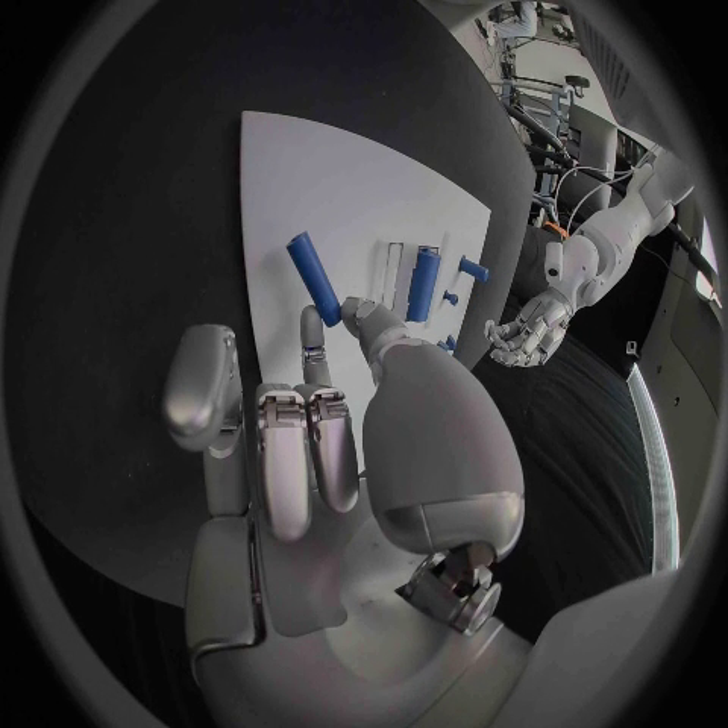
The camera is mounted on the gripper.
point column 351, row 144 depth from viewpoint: 11.8 centimetres.
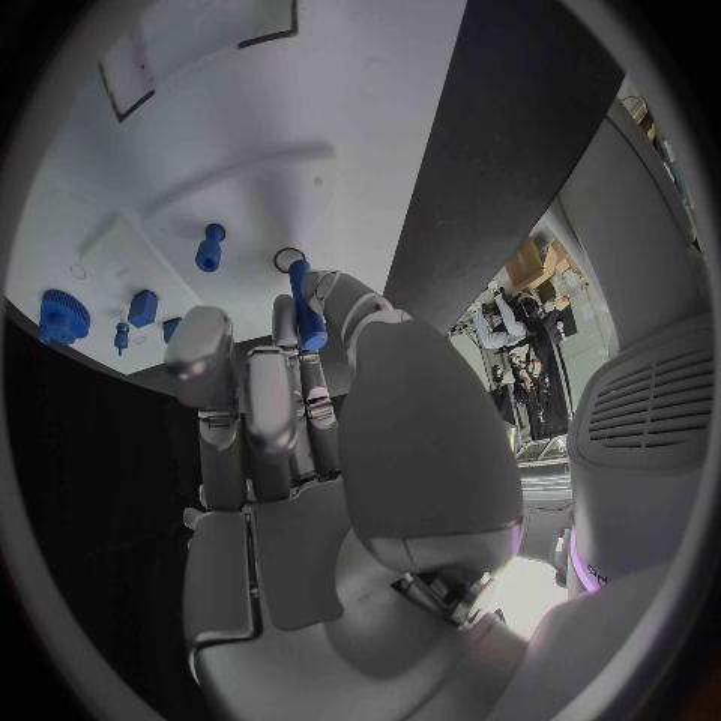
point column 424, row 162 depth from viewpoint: 9.6 centimetres.
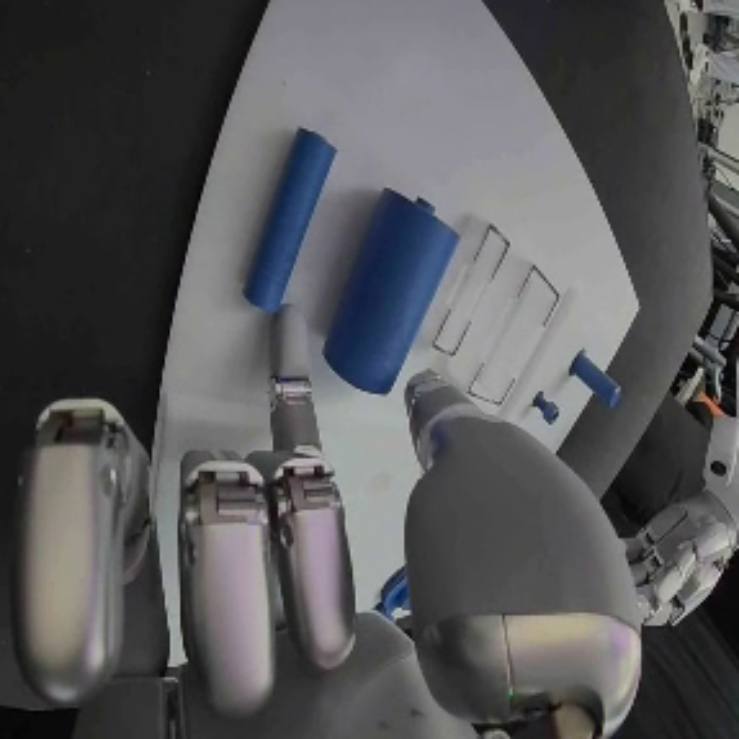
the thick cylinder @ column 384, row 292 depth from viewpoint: 12.4 centimetres.
